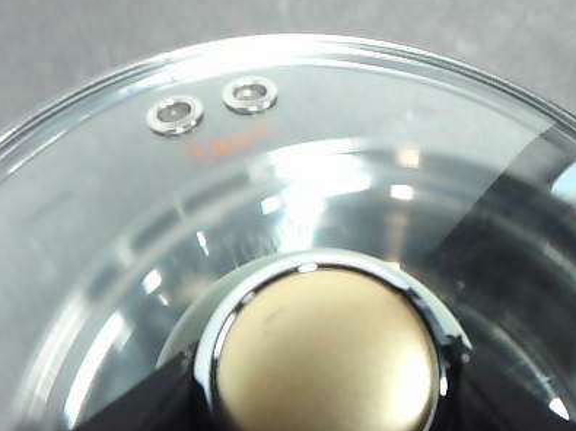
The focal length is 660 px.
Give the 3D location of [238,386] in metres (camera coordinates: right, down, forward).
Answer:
(-0.008, 0.027, 0.106)

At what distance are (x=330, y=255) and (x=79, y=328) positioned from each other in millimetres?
88

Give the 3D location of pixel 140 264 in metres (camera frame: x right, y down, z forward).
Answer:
(-0.040, 0.013, 0.181)

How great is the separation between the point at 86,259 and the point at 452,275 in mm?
98

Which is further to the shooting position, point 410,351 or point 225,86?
point 225,86

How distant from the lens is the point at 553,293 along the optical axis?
0.17 metres

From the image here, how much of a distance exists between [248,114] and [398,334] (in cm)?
9.7

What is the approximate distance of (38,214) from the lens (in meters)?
0.18

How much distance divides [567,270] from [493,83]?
5.7 centimetres

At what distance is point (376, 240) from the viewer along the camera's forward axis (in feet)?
0.59

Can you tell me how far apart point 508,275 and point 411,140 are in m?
0.05

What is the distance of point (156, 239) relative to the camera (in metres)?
0.18

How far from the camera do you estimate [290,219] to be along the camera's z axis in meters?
0.18

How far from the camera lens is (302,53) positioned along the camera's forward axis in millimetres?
191

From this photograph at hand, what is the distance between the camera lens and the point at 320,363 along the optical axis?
0.11m

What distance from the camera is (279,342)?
0.356ft

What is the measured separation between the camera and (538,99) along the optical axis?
0.18m

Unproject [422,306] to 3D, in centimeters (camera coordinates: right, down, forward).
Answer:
(2.3, 1.6, 11.2)

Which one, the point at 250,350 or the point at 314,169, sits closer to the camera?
the point at 250,350

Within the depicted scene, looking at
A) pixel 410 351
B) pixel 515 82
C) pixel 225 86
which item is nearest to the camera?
pixel 410 351

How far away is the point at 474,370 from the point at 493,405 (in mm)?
13

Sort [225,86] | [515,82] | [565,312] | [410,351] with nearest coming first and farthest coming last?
[410,351]
[565,312]
[225,86]
[515,82]

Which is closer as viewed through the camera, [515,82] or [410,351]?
[410,351]
